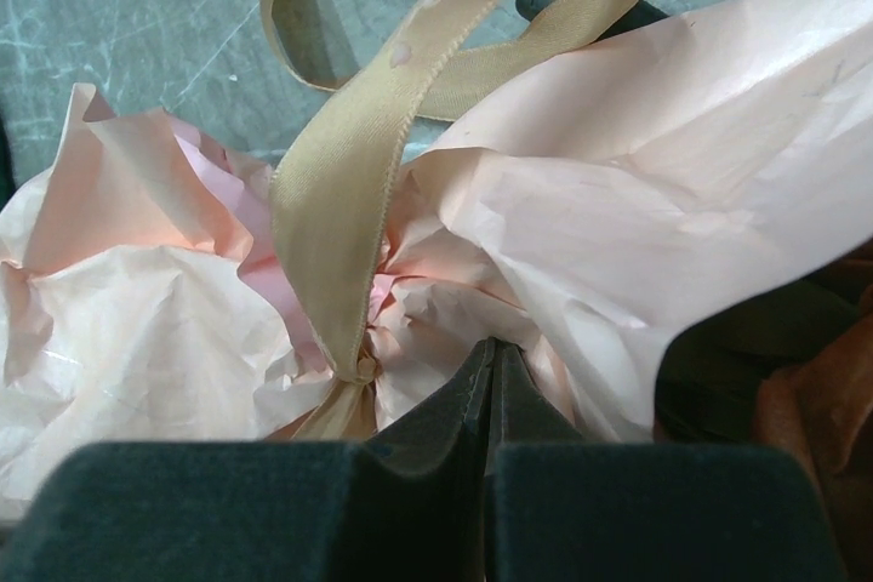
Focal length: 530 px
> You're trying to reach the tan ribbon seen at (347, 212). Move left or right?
left
